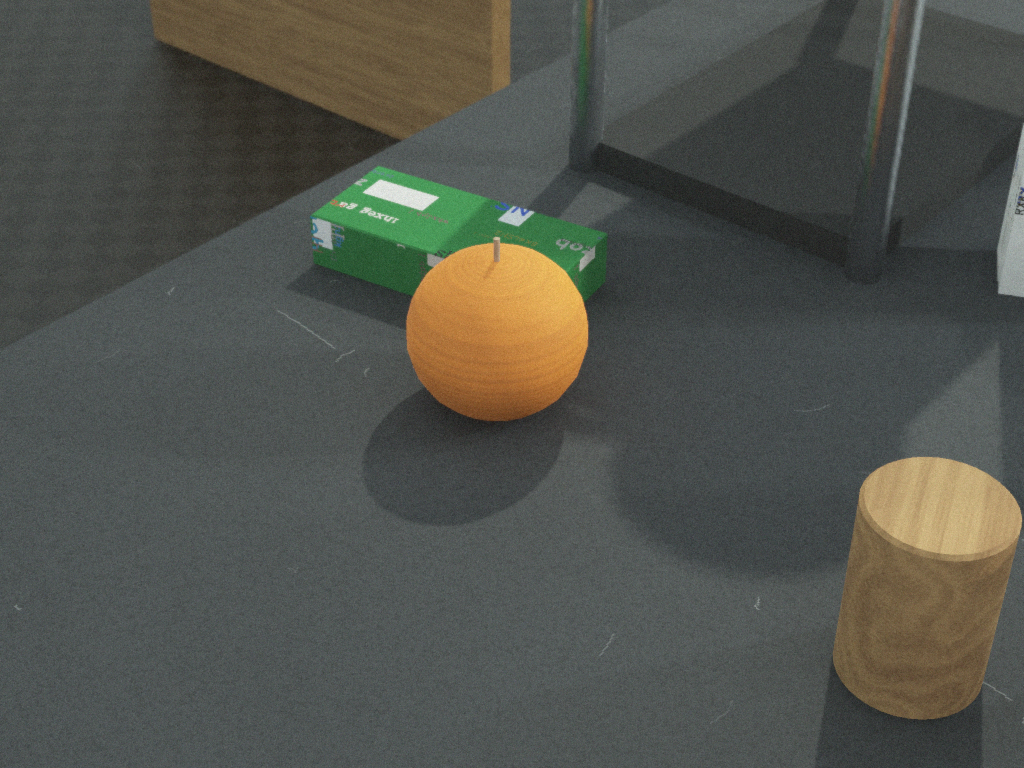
what depth is the box near <435, 224> at
Roughly is fine. around 75 centimeters
What is the depth value of pixel <941, 619>? Roughly is fine. around 51 centimeters
What is the true 3D distance from pixel <513, 297> to the box near <435, 224>? Roughly is fine. around 13 centimeters
Please tell me the depth of pixel <893, 704> as seen from the camera. Roughly is fine. around 54 centimeters
Taking depth into account, what's the distance between pixel <611, 6> and pixel <941, 619>? Roughly is fine. around 254 centimeters
camera-to-pixel <611, 6> minus camera-to-cylinder near <924, 586>? Roughly is fine. around 243 centimeters
